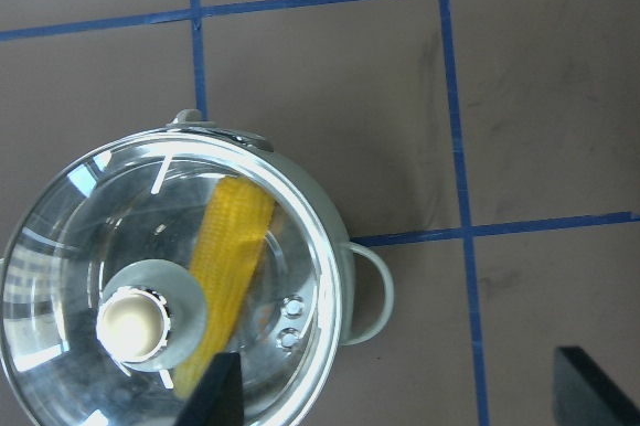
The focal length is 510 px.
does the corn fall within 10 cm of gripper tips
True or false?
false
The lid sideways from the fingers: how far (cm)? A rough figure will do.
23 cm to the left
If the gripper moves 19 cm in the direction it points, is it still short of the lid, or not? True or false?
true
